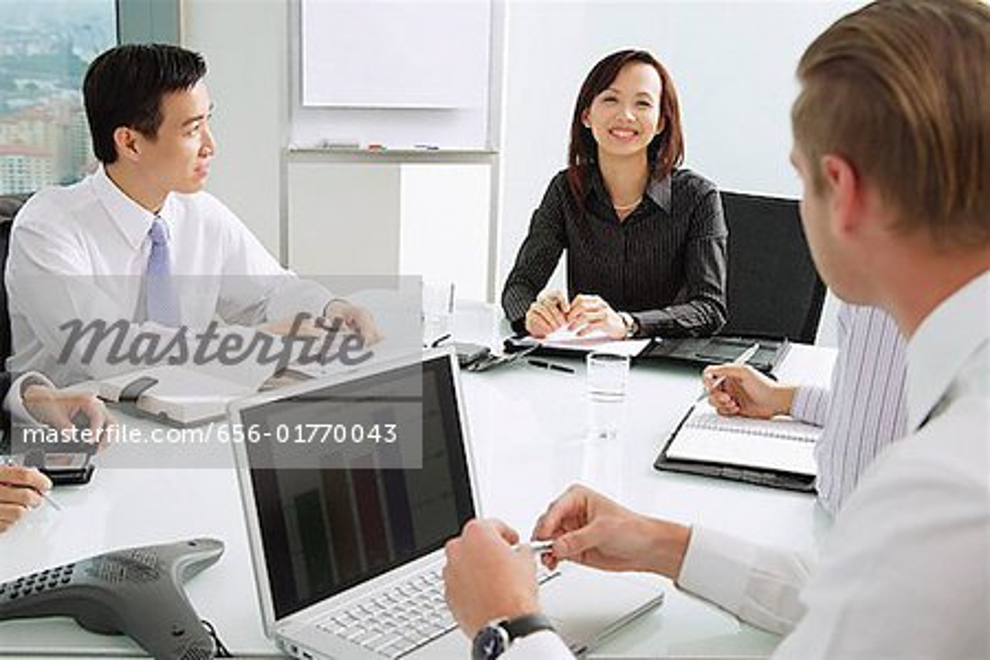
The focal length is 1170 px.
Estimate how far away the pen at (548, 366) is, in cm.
235.0
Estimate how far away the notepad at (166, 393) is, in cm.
197.4
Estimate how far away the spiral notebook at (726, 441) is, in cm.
181.8
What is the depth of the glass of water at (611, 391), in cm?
201.4
